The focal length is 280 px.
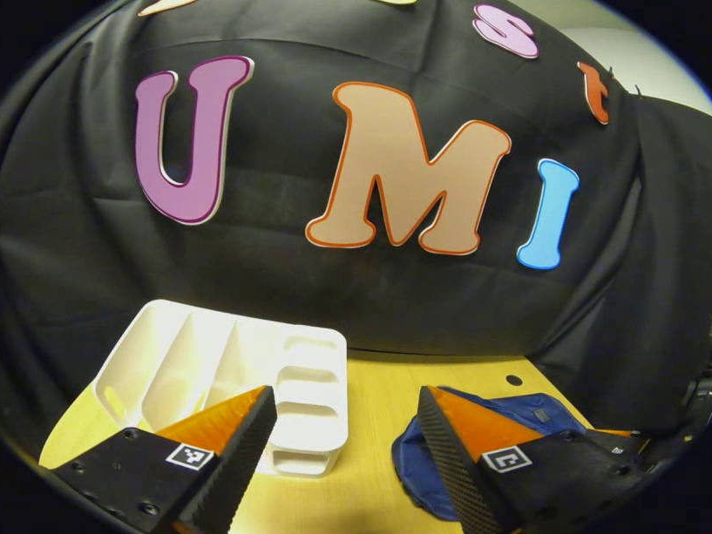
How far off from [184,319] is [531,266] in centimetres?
71.9

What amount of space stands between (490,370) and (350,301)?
49.0 centimetres

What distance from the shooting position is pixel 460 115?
38.6 centimetres

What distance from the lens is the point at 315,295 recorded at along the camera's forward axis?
0.496 m

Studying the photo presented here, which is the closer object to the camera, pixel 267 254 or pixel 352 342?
pixel 267 254

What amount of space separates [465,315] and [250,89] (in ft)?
2.125

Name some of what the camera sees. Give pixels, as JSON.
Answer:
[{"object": "schoolbag", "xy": [525, 413]}]

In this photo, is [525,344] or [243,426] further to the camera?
[525,344]

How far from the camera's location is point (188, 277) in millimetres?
453

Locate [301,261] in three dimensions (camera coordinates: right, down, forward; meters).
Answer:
(-0.091, -0.010, 0.455)

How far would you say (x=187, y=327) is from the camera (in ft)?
1.258

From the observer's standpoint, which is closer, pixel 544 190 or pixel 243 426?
pixel 243 426

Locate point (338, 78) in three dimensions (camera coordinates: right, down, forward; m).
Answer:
(-0.025, -0.330, 0.335)

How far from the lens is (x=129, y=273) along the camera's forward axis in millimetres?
439

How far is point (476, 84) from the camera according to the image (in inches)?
14.55

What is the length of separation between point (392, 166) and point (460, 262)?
253 millimetres

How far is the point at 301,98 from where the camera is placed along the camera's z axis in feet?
1.111

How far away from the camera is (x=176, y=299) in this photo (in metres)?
0.481
